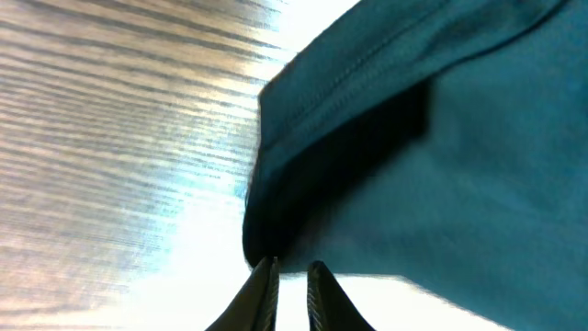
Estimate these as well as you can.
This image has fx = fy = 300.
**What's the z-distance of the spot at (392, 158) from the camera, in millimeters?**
146 mm

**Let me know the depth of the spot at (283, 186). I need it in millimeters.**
146 mm

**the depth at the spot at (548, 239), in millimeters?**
177 mm

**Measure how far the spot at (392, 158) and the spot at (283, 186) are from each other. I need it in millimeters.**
55 mm

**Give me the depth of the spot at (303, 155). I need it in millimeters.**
140 mm

